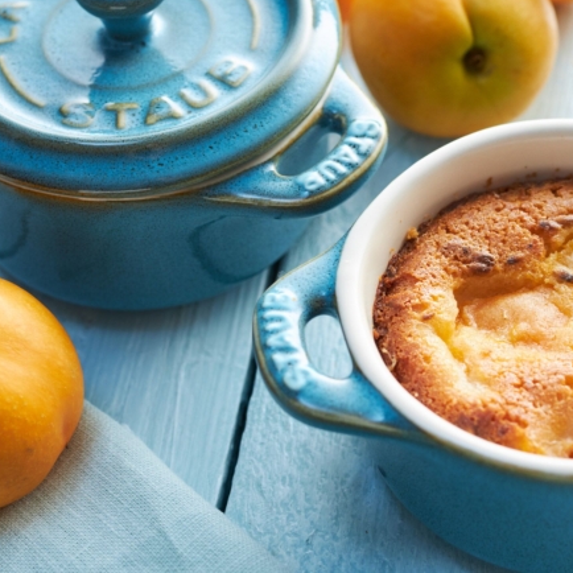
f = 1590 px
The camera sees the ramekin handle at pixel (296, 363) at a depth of 0.350 metres.
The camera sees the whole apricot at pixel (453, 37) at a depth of 0.440 metres.
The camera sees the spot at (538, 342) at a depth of 0.373 metres.
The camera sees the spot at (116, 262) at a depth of 0.409 metres.
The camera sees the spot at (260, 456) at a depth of 0.407 metres.
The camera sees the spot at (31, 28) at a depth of 0.422 metres.
